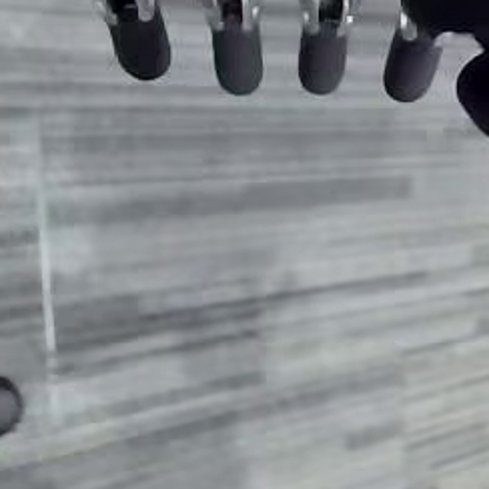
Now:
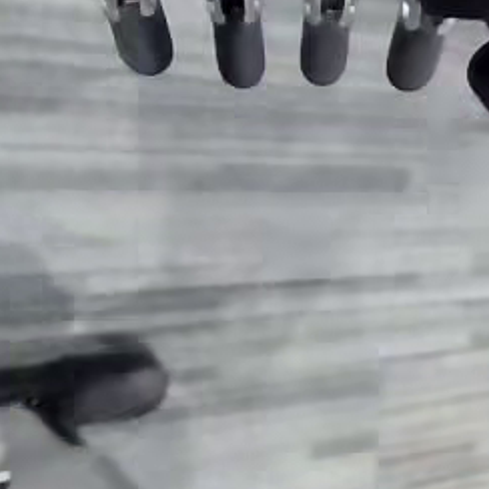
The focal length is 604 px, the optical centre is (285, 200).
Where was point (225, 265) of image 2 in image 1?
[259, 277]
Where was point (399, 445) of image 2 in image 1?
[422, 430]
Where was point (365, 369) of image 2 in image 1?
[388, 362]
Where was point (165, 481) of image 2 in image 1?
[220, 482]
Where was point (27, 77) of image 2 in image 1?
[76, 121]
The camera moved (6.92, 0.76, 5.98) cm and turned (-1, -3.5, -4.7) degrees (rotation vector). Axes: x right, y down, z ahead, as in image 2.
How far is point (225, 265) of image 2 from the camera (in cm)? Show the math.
Same point in image 1: (259, 277)
Lens distortion: small
Without the rotation = (259, 277) rotated by (1, 3.5, 4.7) degrees = (290, 265)
Parallax in x = 290 − 225 = 65 px
Pixels from centre = 290 − 285 = 5 px
Depth = (focal length × move right − pixels from centre × move ahead) / parallax = (604 × 6.92 − 5 × 5.98) / 65 = (4179.68 − 29.9) / 65 = 4149.78 / 65 = 63.8 cm
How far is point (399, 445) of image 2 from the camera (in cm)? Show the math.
Same point in image 1: (422, 430)
Lens distortion: small
Without the rotation = (422, 430) rotated by (1, 3.5, 4.7) degrees = (441, 433)
Parallax in x = 441 − 399 = 42 px
Pixels from centre = 441 − 285 = 156 px
Depth = (focal length × move right − pixels from centre × move ahead) / parallax = (604 × 6.92 − 156 × 5.98) / 42 = (4179.68 − 932.88) / 42 = 3246.8 / 42 = 77.3 cm
